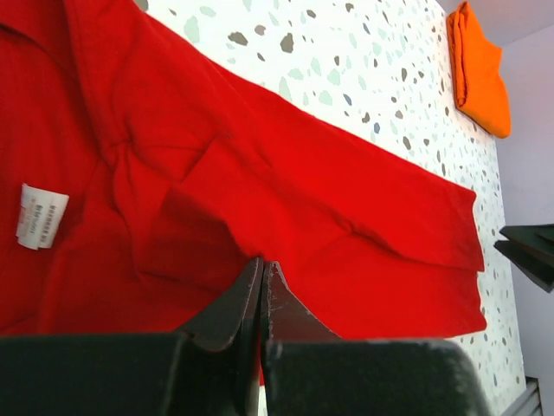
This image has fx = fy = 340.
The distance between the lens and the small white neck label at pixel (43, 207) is 15 centimeters.
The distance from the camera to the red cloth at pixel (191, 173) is 21 centimeters.
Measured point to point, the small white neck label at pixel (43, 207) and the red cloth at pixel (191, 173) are 8 centimeters apart.
